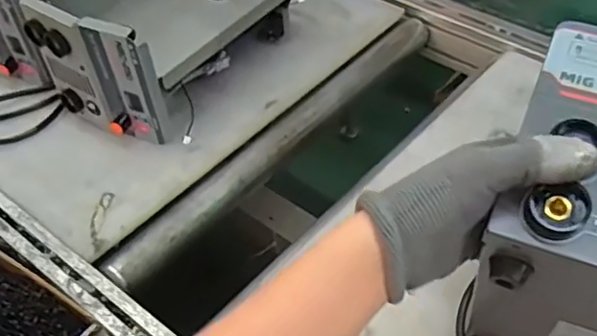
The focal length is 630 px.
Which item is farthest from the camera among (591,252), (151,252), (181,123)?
(181,123)

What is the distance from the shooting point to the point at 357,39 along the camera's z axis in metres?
0.959

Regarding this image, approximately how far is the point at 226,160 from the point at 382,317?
0.983 ft

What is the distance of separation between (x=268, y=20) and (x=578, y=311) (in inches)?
21.92

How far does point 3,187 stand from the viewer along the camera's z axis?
2.485 feet

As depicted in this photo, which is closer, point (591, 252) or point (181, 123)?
point (591, 252)

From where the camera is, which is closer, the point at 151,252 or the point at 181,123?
the point at 151,252

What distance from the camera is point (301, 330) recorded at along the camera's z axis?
0.324 m

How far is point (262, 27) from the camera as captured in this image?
0.889 meters

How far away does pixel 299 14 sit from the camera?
0.953 meters

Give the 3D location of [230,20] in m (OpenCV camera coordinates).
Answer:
(-0.085, -0.181, 0.833)

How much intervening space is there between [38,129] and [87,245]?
0.736 ft

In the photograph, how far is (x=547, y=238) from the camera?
0.327 meters

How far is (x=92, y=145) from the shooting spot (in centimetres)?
80.5

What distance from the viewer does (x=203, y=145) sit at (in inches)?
30.92

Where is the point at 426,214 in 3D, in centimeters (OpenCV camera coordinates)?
(6.5, 2.5, 32.2)

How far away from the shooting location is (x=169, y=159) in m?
0.769

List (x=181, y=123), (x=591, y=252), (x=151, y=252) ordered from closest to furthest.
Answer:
1. (x=591, y=252)
2. (x=151, y=252)
3. (x=181, y=123)

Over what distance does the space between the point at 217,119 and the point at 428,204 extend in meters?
0.525

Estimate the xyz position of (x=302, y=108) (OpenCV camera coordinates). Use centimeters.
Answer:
(0.6, -7.3, 84.1)

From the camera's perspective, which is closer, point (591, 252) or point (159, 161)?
point (591, 252)

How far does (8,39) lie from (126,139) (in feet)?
0.684

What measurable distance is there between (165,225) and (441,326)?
33.1cm
